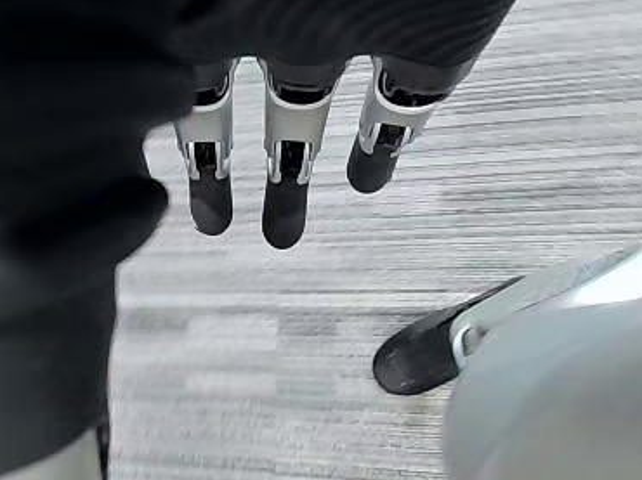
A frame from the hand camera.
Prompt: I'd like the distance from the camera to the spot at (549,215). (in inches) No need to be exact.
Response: approx. 22 inches

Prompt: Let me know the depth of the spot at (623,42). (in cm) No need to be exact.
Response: approx. 59 centimetres

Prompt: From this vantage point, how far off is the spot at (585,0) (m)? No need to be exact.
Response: approx. 0.60 metres

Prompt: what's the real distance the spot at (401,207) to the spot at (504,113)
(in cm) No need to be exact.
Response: approx. 14 centimetres

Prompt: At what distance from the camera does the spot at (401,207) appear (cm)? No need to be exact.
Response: approx. 57 centimetres

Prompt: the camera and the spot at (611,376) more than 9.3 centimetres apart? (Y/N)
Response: Y

